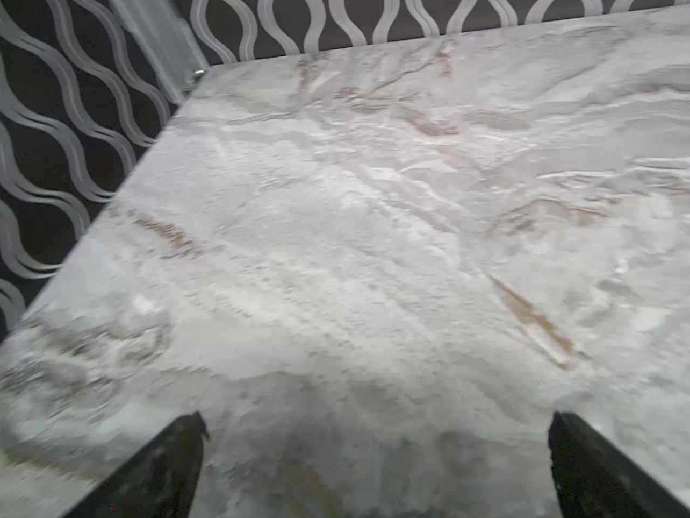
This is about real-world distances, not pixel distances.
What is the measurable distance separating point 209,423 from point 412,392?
91 mm

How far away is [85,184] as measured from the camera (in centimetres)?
35.3

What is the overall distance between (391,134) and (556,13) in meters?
0.25

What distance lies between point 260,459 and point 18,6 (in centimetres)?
37.3

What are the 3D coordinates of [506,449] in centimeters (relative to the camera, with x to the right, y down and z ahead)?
(6.2, 6.7, 13.6)

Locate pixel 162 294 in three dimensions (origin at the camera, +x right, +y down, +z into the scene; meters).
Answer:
(-0.105, 0.018, 0.224)

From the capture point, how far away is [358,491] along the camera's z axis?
14.2 centimetres

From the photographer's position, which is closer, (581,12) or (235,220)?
(235,220)

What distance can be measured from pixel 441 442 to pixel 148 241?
0.711ft

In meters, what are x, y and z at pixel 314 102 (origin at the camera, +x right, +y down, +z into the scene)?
(-0.026, -0.130, 0.314)

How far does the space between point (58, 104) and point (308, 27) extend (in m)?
0.25

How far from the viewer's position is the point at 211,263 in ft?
0.75

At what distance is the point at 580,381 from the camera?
141 mm

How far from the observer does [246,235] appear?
23.6 centimetres

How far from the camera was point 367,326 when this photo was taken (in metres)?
0.18

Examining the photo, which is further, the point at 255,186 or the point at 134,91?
the point at 134,91

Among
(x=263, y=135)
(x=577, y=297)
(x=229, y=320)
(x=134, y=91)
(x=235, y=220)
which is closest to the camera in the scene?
(x=577, y=297)

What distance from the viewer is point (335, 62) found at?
352 mm

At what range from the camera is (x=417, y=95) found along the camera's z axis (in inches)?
11.27

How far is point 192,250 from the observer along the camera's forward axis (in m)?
0.24

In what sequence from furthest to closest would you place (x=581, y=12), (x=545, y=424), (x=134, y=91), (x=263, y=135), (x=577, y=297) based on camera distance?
(x=134, y=91) → (x=581, y=12) → (x=263, y=135) → (x=577, y=297) → (x=545, y=424)

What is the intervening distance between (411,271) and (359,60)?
24.3cm

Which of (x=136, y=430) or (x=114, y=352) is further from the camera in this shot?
(x=114, y=352)
